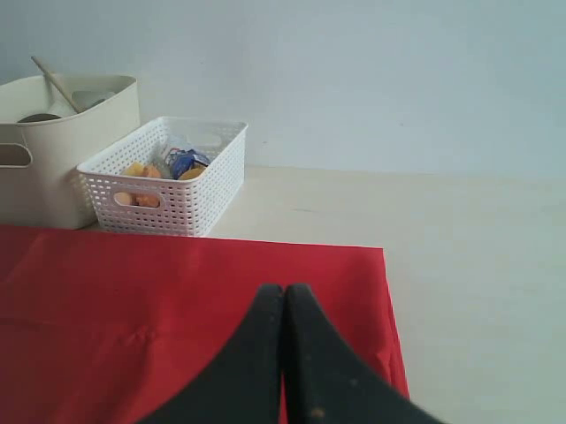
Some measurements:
depth to pixel (516, 173): 66.8 cm
farther of pixel (381, 276) and pixel (317, 151): pixel (317, 151)
3D dist pixel (404, 412) to pixel (317, 151): 64.2 cm
pixel (499, 139) observed depth: 64.3 cm
pixel (404, 412) distance from viewpoint: 6.3 cm
pixel (23, 247) vs pixel (148, 94) farther: pixel (148, 94)
